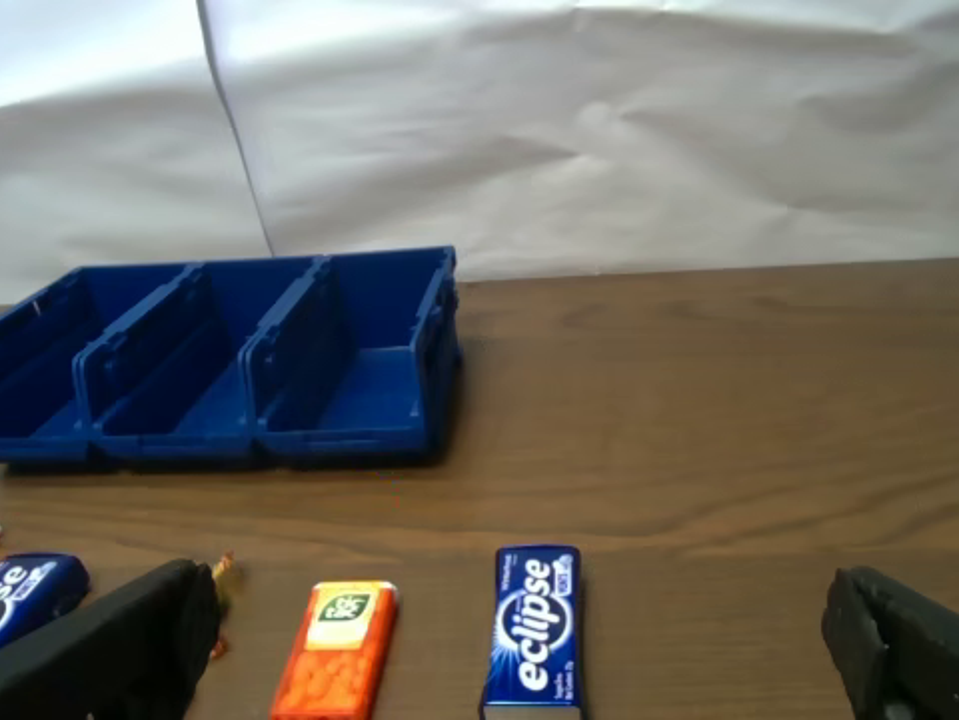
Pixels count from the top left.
Operator: I'm teleoperating. How do I nudge the gripper in its own frame to get to the blue pack at (534,673)? In cm, please. No need to be exact.
Robot: 0cm to the right, 14cm down, 8cm forward.
Operator: Relative to the hand, does the orange box at (328,681) fall on the left or right?
Robot: Left.
Operator: For alignment with the blue plastic three-compartment tray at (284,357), what lateral step should the arm take? In cm, please. No need to be exact.
Robot: 15cm to the left.
Operator: How far does the camera sit from the orange box at (328,681)? In cm, please. No need to be exact.
Robot: 26cm.
